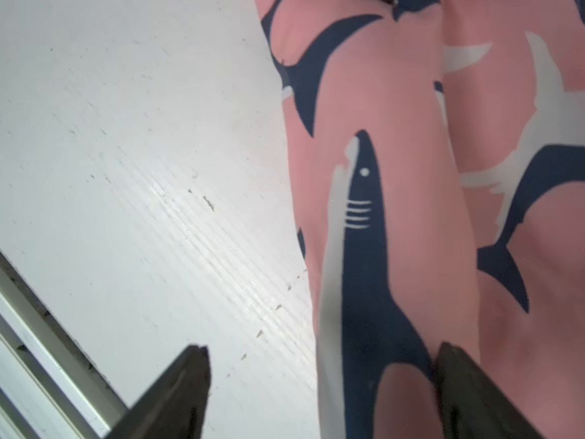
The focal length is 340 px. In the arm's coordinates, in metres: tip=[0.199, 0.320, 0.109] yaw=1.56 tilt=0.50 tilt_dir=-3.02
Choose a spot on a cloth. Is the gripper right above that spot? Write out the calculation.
Cloth: at (552, 312)
Going straight down, the gripper lands at: (318, 336)
Gap right in the image ≈ 0.112 m
Gap up in the image ≈ -0.012 m (measured in the arm's xy plane; from this camera angle, the point appears above the landing spot)
Image right, in the arm's axes = (cos(yaw), sin(yaw)) = (cos(1.56), sin(1.56)) = (0.011, 1.000)
Image up, in the arm's axes = (-sin(yaw), cos(yaw)) = (-1.000, 0.011)
Move = gap right × image right + gap up × image up = 0.112 × (0.011, 1.000) + (-0.012) × (-1.000, 0.011) = (0.013, 0.112) m
New position = tip + move = (0.199, 0.320) + (0.013, 0.112) = (0.212, 0.432) m
Distance to move = √(0.013² + 0.112²) = 0.113 m
Lined up (within 0.02 m)? 0.113 ≥ 0.02, so no
